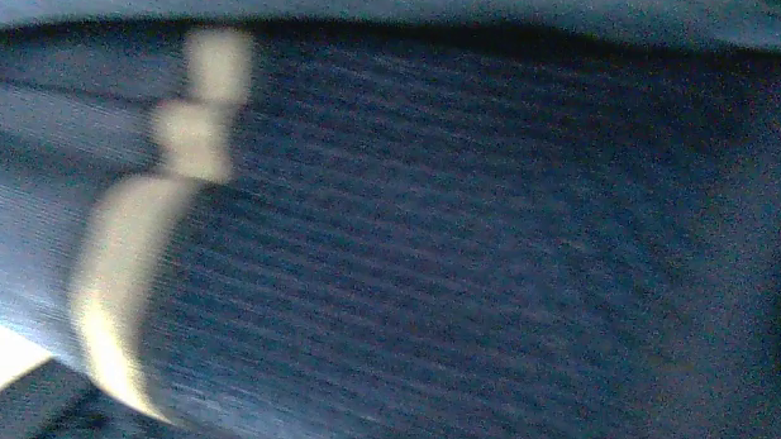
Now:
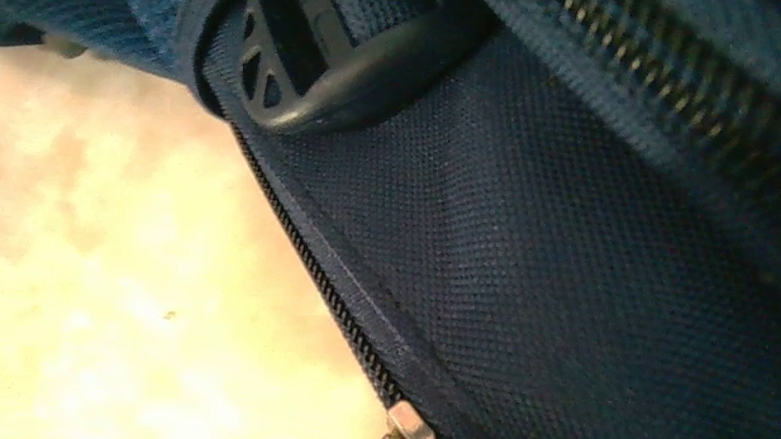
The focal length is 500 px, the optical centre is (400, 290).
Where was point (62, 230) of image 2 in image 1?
hidden
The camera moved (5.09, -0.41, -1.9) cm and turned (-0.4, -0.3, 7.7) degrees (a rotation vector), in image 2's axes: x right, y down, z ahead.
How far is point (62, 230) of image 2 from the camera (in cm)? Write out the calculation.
Same point in image 1: hidden, so can't triangulate
Depth ≈ 18.8 cm
